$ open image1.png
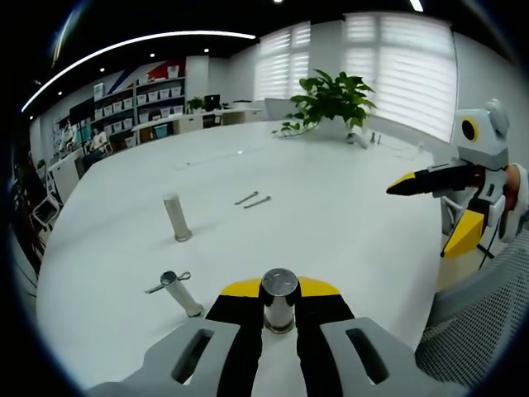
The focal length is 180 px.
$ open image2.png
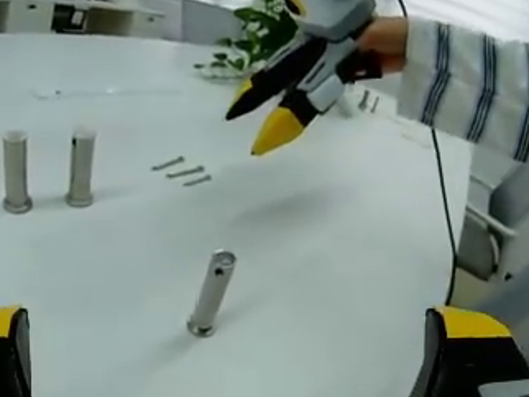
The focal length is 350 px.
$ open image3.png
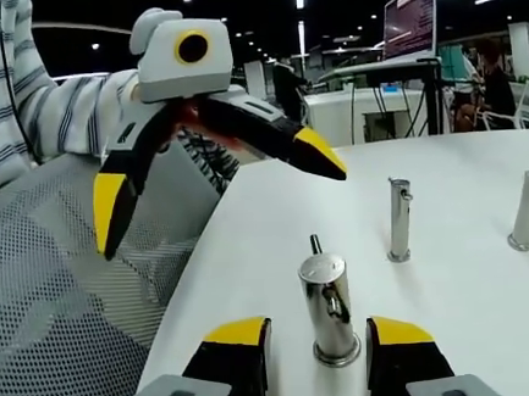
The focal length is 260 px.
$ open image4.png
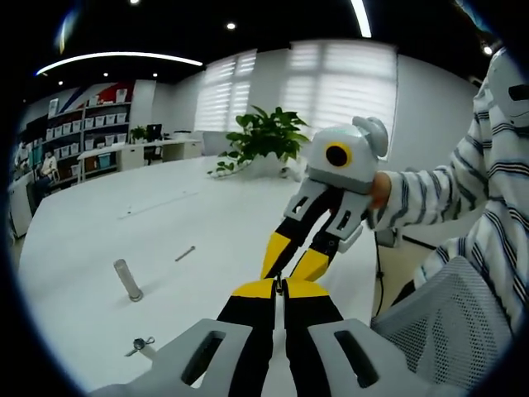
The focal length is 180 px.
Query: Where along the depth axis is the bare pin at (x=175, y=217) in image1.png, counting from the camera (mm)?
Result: 189 millimeters
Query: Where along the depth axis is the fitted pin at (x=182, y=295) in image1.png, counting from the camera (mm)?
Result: 106 millimeters
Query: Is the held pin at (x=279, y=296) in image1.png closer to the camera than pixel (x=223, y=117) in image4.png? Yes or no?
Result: Yes
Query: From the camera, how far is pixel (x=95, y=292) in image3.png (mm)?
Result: 190 millimeters
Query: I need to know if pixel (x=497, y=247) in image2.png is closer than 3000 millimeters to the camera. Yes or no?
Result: Yes
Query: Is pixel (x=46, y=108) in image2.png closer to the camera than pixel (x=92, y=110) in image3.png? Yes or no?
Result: No
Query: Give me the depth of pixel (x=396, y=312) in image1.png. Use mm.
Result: 128 millimeters
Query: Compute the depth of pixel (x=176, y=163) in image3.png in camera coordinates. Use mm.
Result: 359 millimeters
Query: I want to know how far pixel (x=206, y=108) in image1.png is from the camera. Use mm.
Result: 2983 millimeters
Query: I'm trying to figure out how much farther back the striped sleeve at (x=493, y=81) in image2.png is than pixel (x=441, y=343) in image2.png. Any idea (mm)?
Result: 166 millimeters
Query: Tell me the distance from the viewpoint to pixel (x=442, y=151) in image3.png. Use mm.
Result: 373 millimeters
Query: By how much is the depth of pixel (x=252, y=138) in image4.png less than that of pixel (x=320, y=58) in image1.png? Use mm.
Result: 1298 millimeters
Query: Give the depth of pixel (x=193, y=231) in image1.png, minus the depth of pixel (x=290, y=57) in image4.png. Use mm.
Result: -1918 millimeters
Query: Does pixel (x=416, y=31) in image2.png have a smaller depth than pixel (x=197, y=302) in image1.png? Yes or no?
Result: No
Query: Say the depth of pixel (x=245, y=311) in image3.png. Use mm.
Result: 170 millimeters
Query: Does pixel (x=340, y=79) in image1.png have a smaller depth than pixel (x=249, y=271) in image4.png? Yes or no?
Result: No
